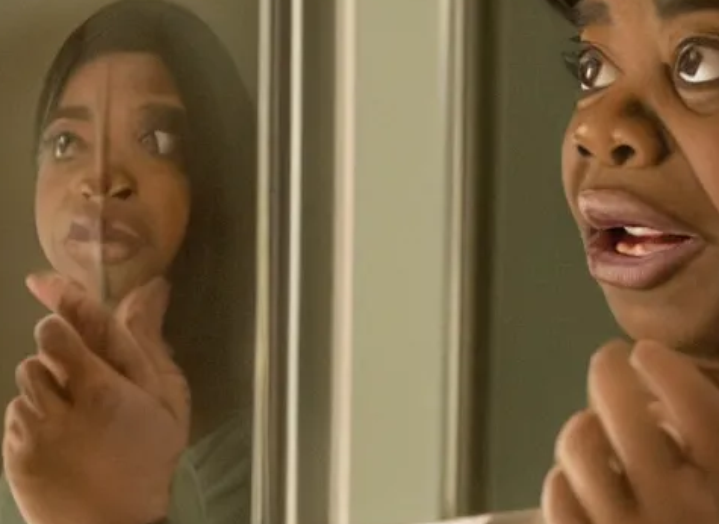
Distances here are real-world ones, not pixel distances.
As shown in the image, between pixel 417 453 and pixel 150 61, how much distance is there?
428 mm

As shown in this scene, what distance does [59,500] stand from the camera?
104 centimetres

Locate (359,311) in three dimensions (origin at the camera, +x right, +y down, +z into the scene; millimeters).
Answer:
(0, 45, 1176)

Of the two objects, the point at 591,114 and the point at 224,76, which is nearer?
the point at 591,114

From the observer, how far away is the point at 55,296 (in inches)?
40.5

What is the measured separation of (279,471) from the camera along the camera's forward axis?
3.77ft

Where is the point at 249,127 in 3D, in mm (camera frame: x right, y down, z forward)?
(-96, -117, 1112)

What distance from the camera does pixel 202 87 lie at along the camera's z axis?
109 centimetres

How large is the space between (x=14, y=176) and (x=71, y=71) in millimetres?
96

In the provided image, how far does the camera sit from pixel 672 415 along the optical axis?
2.69ft

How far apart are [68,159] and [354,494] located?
403 millimetres

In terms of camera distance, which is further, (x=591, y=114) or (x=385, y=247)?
(x=385, y=247)

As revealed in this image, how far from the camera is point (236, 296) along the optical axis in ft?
3.65

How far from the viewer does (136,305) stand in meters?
1.07

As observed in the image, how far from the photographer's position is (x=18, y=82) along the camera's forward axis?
3.31 ft

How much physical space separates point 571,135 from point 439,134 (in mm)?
201

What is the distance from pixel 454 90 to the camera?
1136 millimetres

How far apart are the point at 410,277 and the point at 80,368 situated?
31cm

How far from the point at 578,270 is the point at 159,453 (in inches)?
15.3

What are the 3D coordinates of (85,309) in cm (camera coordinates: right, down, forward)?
(-22, 4, 105)
